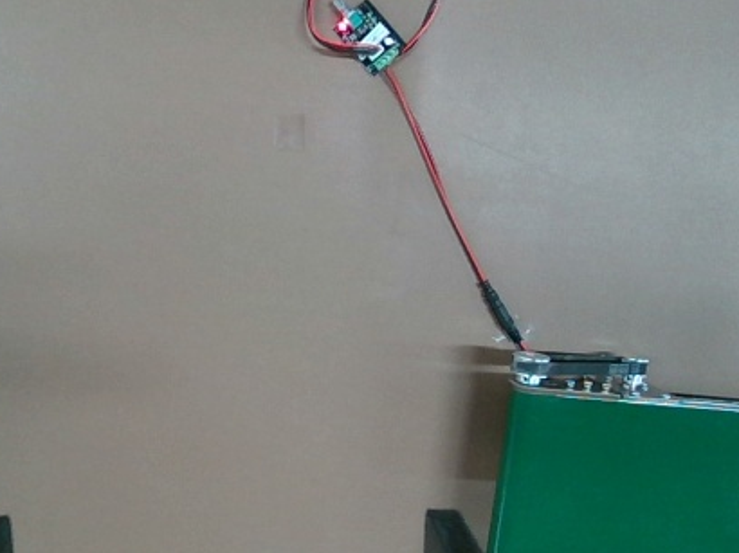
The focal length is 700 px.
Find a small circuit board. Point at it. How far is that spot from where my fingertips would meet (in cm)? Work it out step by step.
Where the fingertips would meet: pixel (223, 529), depth ≈ 16.4 cm
Small circuit board: pixel (359, 24), depth ≈ 54.1 cm
Forward = object depth − fingertip depth = 54.1 − 16.4 = 37.7 cm
Right of the fingertips ≈ 8.2 cm
Down from the fingertips ≈ -24.9 cm
Straight-line distance = √(forward² + right² + down²) = √(37.7² + 8.2² + (-24.9)²) = 45.9 cm
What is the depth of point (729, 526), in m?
0.544
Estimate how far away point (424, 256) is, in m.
0.574
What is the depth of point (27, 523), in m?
0.585
